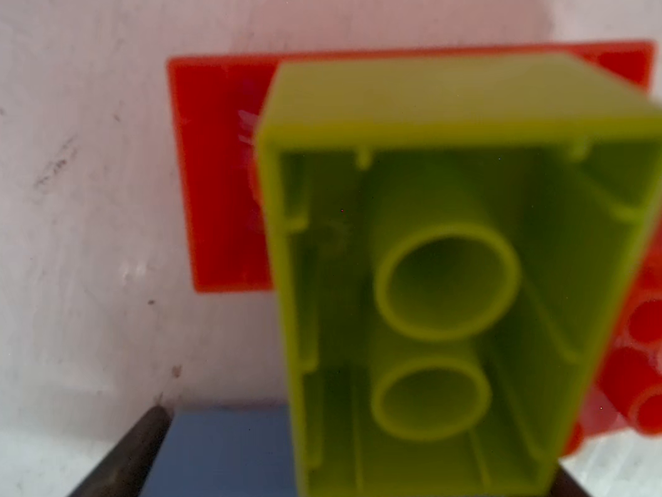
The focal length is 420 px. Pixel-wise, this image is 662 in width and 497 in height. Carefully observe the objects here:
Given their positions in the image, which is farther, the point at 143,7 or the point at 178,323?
the point at 178,323

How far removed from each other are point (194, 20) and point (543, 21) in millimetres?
63

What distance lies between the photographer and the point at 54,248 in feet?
0.284

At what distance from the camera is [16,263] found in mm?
88

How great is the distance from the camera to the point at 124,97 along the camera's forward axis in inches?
2.99

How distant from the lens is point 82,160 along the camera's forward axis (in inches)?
3.16

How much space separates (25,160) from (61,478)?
7.3cm

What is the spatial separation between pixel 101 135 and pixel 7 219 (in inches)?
1.05

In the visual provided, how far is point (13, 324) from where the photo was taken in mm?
93

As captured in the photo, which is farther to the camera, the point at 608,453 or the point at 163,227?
the point at 608,453

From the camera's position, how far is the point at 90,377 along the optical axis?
0.321 ft

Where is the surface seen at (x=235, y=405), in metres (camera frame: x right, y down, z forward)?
(-0.022, 0.033, 0.101)

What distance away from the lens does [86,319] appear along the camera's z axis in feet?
0.304

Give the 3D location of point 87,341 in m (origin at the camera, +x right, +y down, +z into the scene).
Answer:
(-0.053, 0.018, 0.095)

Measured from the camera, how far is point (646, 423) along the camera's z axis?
74mm

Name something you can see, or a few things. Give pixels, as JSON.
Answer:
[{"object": "red lego", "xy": [217, 175]}, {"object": "green lego", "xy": [456, 280]}]

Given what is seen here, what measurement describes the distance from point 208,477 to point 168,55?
0.073 m
